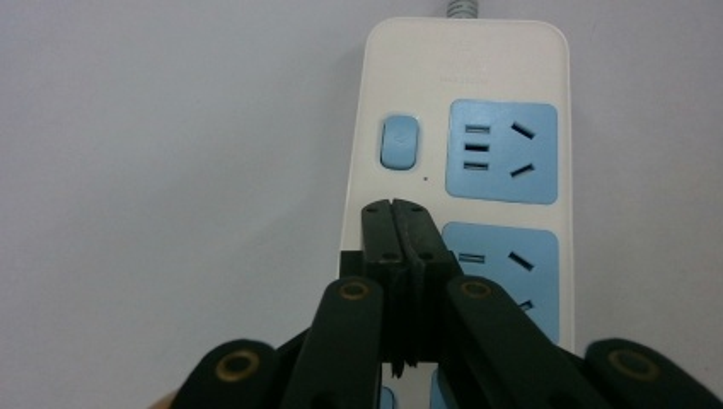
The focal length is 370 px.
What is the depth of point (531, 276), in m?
0.11
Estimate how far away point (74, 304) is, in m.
0.15
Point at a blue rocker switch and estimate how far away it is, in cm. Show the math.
Location: (401, 144)
Edges: (397, 169), (401, 115)
Apparent size = sqrt((401 - 397)^2 + (169 - 115)^2) = 54 px
True size: about 1.9 cm
Depth = focal length * true size / apparent size = 370 * 1.9 / 54 = 13.0 cm
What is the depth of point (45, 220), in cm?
16.6
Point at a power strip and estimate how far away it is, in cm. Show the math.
Location: (502, 109)
Edges: (348, 184), (570, 184)
Apparent size = 570 - 348 = 222 px
True size: about 7.1 cm
Depth = focal length * true size / apparent size = 370 * 7.1 / 222 = 11.8 cm
